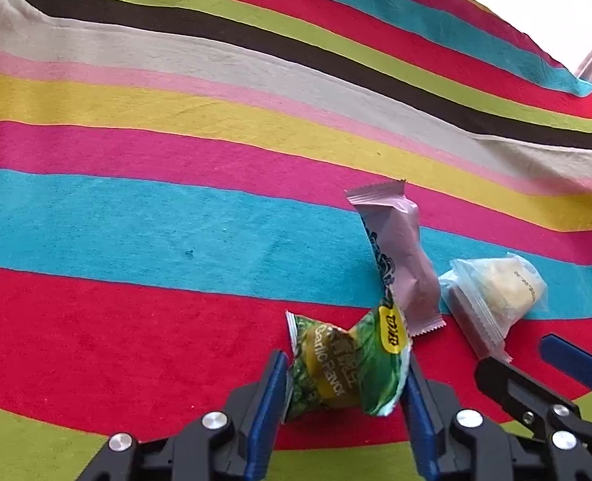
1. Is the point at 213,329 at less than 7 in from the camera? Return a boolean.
True
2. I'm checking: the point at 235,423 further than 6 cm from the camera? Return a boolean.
True
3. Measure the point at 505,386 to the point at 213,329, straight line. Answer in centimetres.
12.6 cm.
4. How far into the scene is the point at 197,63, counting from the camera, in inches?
9.4 in.
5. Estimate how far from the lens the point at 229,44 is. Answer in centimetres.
26.1 cm.
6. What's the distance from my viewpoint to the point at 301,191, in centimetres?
19.5 cm.
